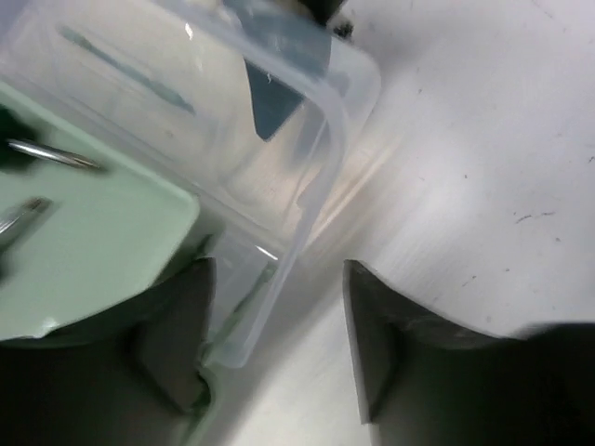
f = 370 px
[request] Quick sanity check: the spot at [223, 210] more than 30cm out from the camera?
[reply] Yes
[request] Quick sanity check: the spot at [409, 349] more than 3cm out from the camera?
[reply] Yes
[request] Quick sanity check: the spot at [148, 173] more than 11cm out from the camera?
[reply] Yes
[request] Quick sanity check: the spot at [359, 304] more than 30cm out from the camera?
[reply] No
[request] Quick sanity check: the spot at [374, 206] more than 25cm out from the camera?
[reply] Yes
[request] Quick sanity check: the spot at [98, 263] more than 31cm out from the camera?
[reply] No
